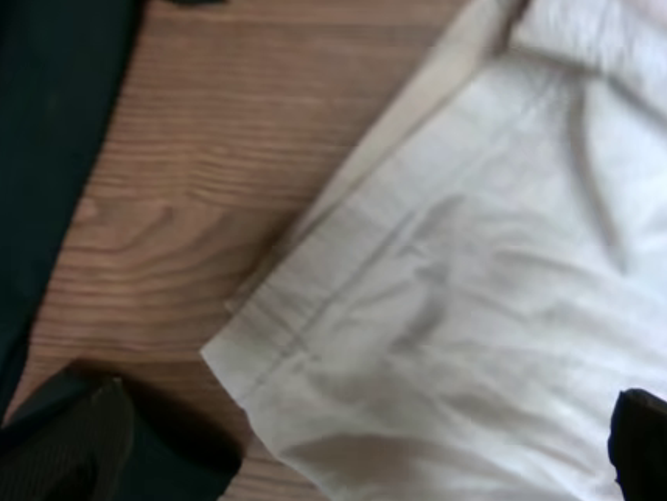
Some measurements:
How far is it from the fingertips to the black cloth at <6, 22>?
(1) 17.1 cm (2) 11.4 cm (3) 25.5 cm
3

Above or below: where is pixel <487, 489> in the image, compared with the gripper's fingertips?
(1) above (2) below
2

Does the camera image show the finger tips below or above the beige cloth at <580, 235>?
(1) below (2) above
1

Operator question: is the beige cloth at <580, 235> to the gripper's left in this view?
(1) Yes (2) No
2

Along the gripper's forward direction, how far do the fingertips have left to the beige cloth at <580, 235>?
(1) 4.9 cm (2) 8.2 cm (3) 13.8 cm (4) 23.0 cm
3

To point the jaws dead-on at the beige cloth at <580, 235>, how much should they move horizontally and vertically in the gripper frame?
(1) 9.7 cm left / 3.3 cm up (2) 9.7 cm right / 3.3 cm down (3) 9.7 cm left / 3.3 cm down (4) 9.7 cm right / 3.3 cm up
2

